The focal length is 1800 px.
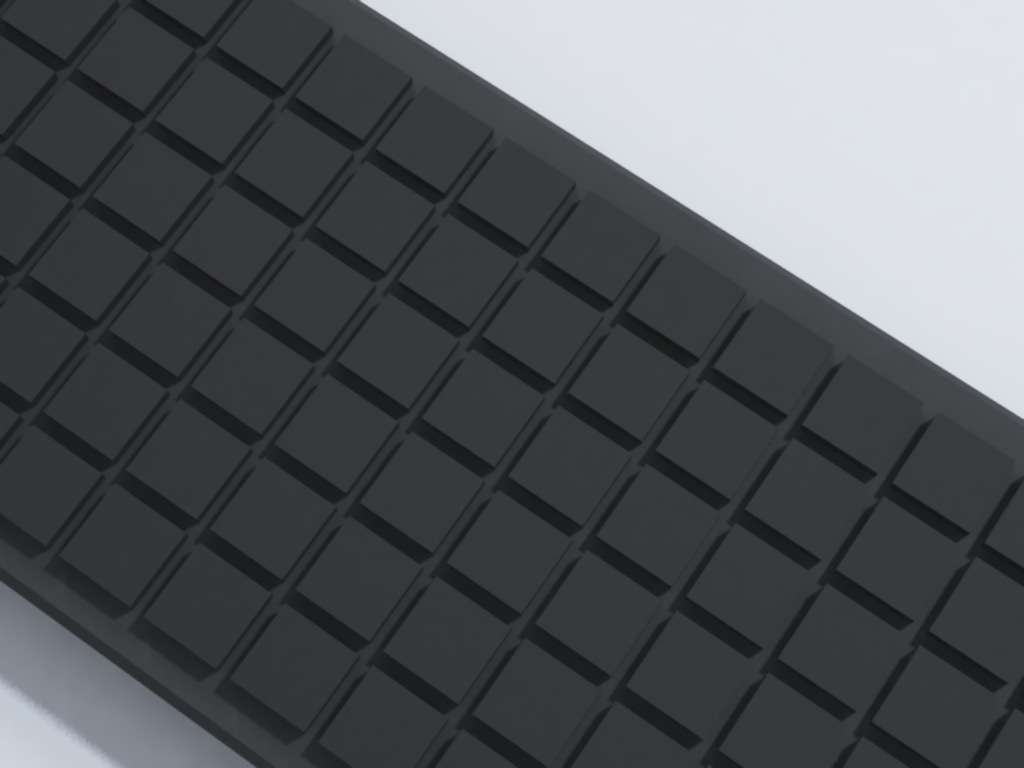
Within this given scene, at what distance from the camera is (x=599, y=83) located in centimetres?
36.2

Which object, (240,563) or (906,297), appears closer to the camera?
(240,563)

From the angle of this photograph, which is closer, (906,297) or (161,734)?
(161,734)

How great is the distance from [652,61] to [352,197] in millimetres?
71

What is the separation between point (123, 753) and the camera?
324 mm

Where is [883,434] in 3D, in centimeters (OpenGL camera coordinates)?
(6.7, -0.9, -32.3)

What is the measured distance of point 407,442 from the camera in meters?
0.323

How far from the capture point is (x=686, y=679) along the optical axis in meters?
0.311

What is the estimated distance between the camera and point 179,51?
34.6 centimetres

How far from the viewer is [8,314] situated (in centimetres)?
33.1

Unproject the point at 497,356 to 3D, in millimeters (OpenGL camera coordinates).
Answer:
(-3, 5, -331)

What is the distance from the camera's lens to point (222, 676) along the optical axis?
1.031 feet

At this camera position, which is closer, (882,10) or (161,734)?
(161,734)

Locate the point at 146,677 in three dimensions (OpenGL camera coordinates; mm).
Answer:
(-64, -51, -315)

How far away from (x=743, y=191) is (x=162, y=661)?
143mm

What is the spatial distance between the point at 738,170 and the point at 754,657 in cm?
9.9

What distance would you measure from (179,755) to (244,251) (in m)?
0.093

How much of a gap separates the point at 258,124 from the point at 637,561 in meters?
0.111

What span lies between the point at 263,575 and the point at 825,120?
14.3 centimetres

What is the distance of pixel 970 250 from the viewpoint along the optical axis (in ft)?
1.152

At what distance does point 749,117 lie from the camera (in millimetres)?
360
